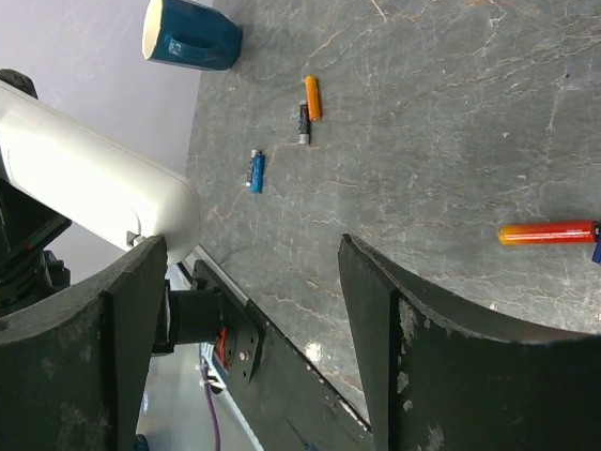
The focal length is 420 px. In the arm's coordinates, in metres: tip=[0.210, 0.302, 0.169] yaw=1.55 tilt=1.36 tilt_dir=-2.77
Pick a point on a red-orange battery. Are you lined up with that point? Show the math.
Red-orange battery: at (578, 231)
Spot straight below the gripper: (507, 260)
Offset right in the image ~ 0.040 m
Offset up in the image ~ 0.009 m
Image right, in the arm's axes = (cos(yaw), sin(yaw)) = (cos(1.55), sin(1.55)) = (0.021, 1.000)
Image up, in the arm's axes = (-sin(yaw), cos(yaw)) = (-1.000, 0.021)
Move = offset right * image right + offset up * image up = 0.040 * (0.021, 1.000) + 0.009 * (-1.000, 0.021) = (-0.008, 0.040) m
Target = tip + move = (0.210, 0.302) + (-0.008, 0.040) = (0.202, 0.342) m
Distance to move = sqrt((-0.008)**2 + 0.040**2) = 0.041 m
Lined up (within 0.02 m)? 0.041 >= 0.02, so no
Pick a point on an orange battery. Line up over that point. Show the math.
Orange battery: at (312, 84)
Spot straight below the gripper: (507, 260)
Offset right in the image ~ -0.148 m
Offset up in the image ~ 0.174 m
Image right, in the arm's axes = (cos(yaw), sin(yaw)) = (cos(1.55), sin(1.55)) = (0.021, 1.000)
Image up, in the arm's axes = (-sin(yaw), cos(yaw)) = (-1.000, 0.021)
Move = offset right * image right + offset up * image up = -0.148 * (0.021, 1.000) + 0.174 * (-1.000, 0.021) = (-0.177, -0.144) m
Target = tip + move = (0.210, 0.302) + (-0.177, -0.144) = (0.033, 0.158) m
Distance to move = sqrt((-0.177)**2 + (-0.144)**2) = 0.228 m
Already lined up (within 0.02 m)? 0.228 >= 0.02, so no
